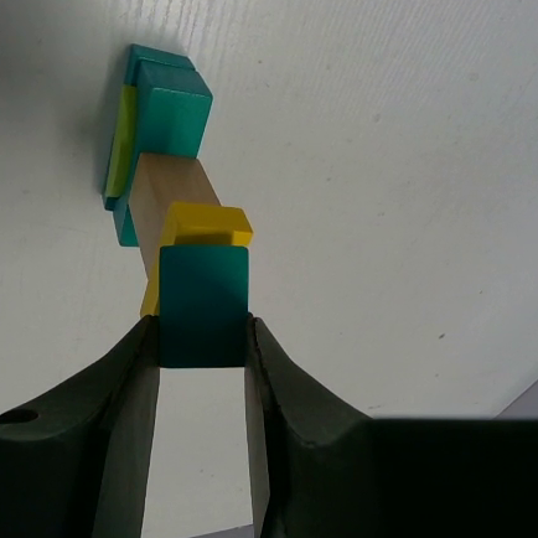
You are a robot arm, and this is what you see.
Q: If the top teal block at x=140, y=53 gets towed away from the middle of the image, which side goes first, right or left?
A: Left.
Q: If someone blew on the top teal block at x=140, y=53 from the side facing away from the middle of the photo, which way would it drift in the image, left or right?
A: Right.
